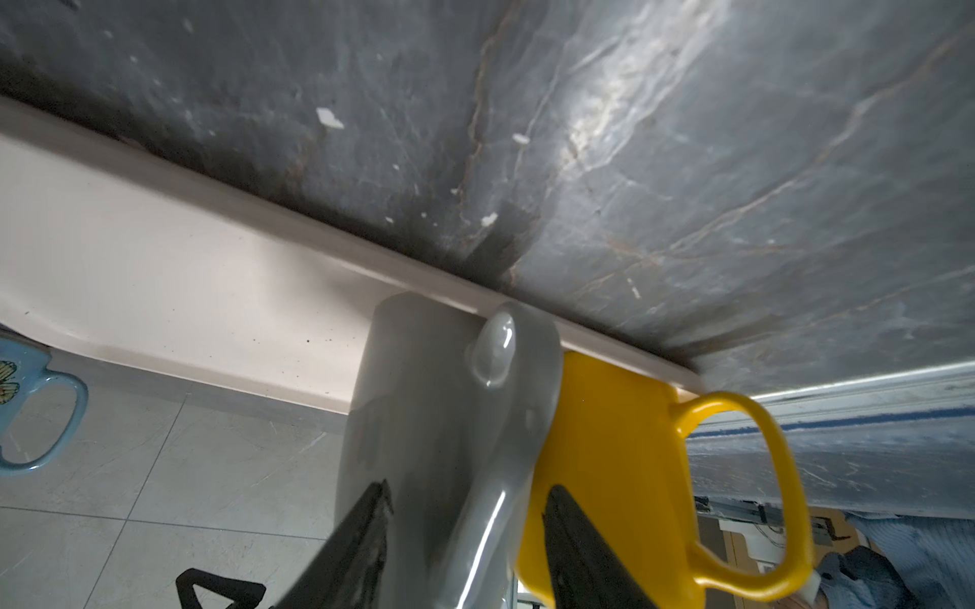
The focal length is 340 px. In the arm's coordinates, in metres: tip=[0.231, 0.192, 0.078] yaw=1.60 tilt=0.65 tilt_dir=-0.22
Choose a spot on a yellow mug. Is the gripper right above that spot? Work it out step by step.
Yellow mug: at (614, 453)
Spot straight below the gripper: (483, 352)
Gap right in the picture ≈ 0.059 m
Gap up in the picture ≈ -0.044 m
Picture right, in the arm's axes = (cos(yaw), sin(yaw)) = (cos(1.60), sin(1.60)) = (-0.029, 1.000)
Picture up, in the arm's axes = (-sin(yaw), cos(yaw)) = (-1.000, -0.029)
Move = gap right · picture right + gap up · picture up = 0.059 · (-0.029, 1.000) + (-0.044) · (-1.000, -0.029) = (0.042, 0.060) m
Target = tip + move = (0.231, 0.192) + (0.042, 0.060) = (0.273, 0.252) m
Length of the move = √(0.042² + 0.060²) = 0.073 m
Lined up (within 0.02 m)? 0.073 ≥ 0.02, so no
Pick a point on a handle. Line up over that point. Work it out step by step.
Handle: at (767, 586)
Spot straight below the gripper: (483, 352)
Gap right in the picture ≈ 0.104 m
Gap up in the picture ≈ -0.033 m
Picture right, in the arm's axes = (cos(yaw), sin(yaw)) = (cos(1.60), sin(1.60)) = (-0.029, 1.000)
Picture up, in the arm's axes = (-sin(yaw), cos(yaw)) = (-1.000, -0.029)
Move = gap right · picture right + gap up · picture up = 0.104 · (-0.029, 1.000) + (-0.033) · (-1.000, -0.029) = (0.030, 0.105) m
Target = tip + move = (0.231, 0.192) + (0.030, 0.105) = (0.261, 0.297) m
Length of the move = √(0.030² + 0.105²) = 0.109 m
Lined up before moving (within 0.02 m)? 0.109 ≥ 0.02, so no
